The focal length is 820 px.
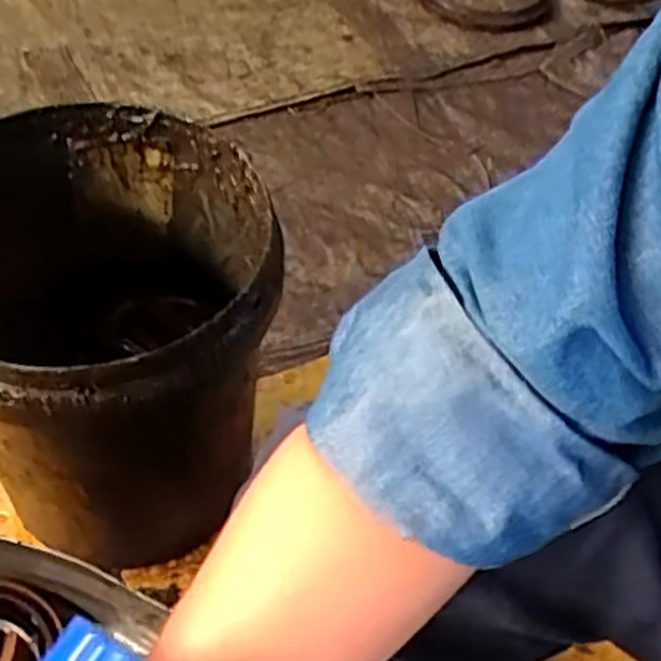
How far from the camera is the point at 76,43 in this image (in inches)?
41.15

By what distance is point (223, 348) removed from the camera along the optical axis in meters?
0.56

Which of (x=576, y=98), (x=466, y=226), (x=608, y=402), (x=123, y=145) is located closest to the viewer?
(x=608, y=402)

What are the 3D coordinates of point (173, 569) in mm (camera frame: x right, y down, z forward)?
(-146, 222, 752)

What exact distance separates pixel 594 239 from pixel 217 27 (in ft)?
3.10

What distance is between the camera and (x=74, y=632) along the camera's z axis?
0.28m

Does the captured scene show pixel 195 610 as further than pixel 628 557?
No

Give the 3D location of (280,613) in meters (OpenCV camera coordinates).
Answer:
(-0.016, 0.093, 0.268)

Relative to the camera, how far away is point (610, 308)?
238 mm

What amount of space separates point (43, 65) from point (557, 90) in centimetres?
72.0

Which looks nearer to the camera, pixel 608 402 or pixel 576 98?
pixel 608 402

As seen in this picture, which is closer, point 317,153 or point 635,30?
point 317,153

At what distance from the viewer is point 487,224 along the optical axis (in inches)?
11.56

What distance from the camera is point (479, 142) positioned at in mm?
1098

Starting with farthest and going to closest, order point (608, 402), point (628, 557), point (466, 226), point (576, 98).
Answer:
point (576, 98)
point (628, 557)
point (466, 226)
point (608, 402)

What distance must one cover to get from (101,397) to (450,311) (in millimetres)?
315

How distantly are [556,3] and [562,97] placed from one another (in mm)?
251

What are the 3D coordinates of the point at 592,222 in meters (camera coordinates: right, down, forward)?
(0.075, -0.031, 0.239)

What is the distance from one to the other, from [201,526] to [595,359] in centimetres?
54.3

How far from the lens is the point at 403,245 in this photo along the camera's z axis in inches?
38.76

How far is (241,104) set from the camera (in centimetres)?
102.9

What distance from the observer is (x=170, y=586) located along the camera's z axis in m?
0.75

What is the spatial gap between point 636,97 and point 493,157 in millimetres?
882
